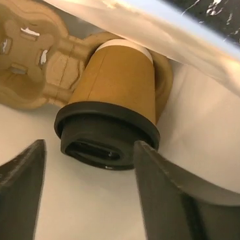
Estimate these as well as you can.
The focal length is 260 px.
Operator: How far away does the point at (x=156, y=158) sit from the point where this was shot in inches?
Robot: 4.4in
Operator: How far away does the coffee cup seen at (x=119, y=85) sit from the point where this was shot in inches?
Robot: 7.9in
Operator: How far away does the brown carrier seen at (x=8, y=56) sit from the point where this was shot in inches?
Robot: 10.9in
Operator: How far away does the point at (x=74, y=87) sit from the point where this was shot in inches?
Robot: 10.0in
